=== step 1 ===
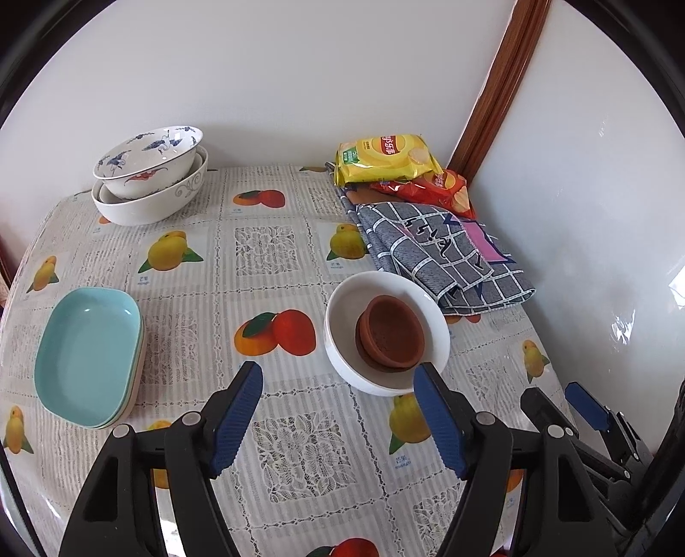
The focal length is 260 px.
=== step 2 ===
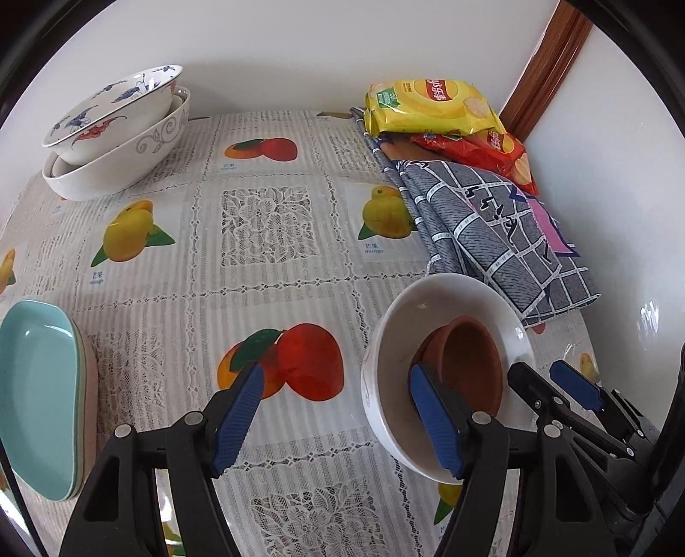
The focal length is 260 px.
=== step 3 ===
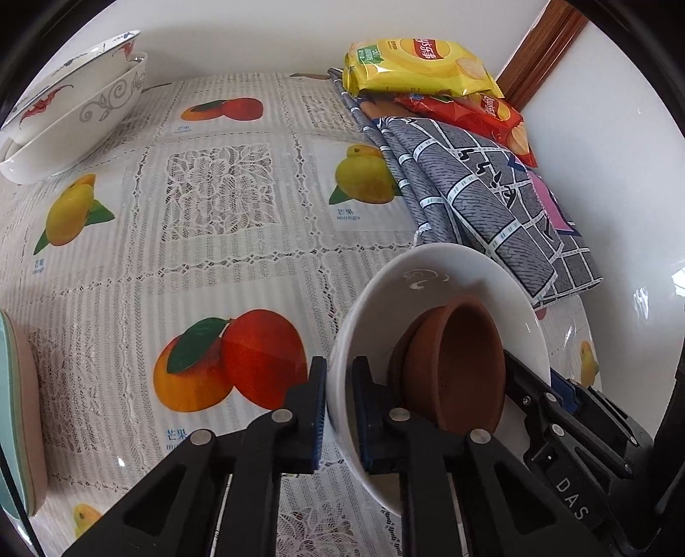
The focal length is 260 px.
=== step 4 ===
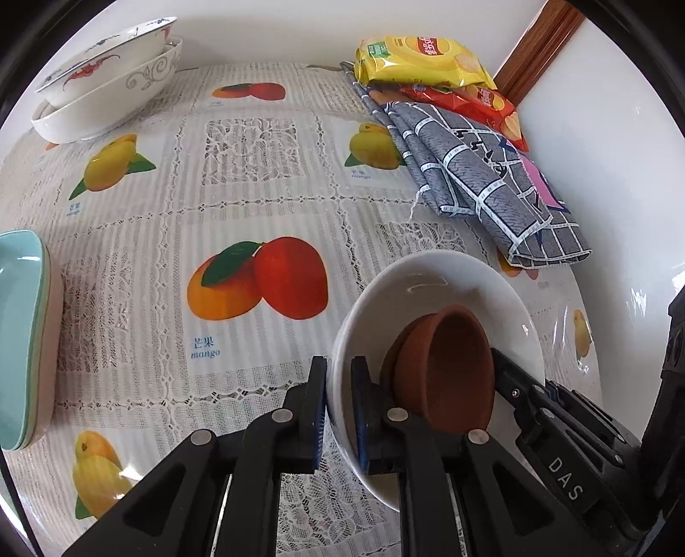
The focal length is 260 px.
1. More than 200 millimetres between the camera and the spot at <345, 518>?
No
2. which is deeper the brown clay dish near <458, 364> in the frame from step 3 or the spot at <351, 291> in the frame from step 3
The spot at <351, 291> in the frame from step 3 is farther.
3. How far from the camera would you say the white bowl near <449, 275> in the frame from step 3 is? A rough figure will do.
Estimated at 122 millimetres.
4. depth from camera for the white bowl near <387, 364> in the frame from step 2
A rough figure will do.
Looks like 133 millimetres.
